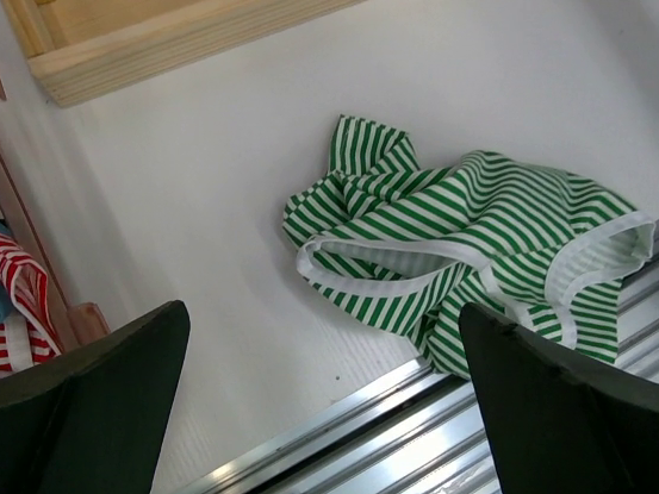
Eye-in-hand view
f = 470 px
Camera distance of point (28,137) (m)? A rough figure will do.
0.39
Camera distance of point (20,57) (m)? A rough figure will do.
0.41
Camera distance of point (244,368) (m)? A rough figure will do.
0.38
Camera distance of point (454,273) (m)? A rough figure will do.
0.34
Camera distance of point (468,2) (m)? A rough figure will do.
0.47
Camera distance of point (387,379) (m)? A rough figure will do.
0.39
